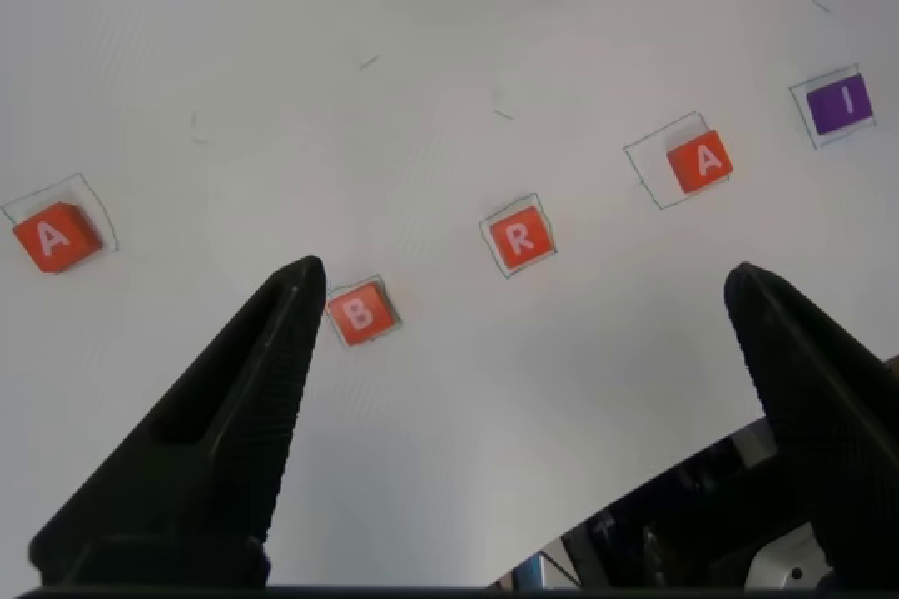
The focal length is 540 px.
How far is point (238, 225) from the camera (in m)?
0.33
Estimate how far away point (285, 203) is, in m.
0.33
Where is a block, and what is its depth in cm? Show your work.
Pixel: (59, 238)
Endpoints: (41, 209), (74, 264)
Size in pixels = √((74 - 41)² + (264 - 209)²) = 64 px
Real size ≈ 3.4 cm
Distance = focal length × real size / size in pixels = 540 × 3.4 / 64 = 28.7 cm
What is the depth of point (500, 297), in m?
0.34
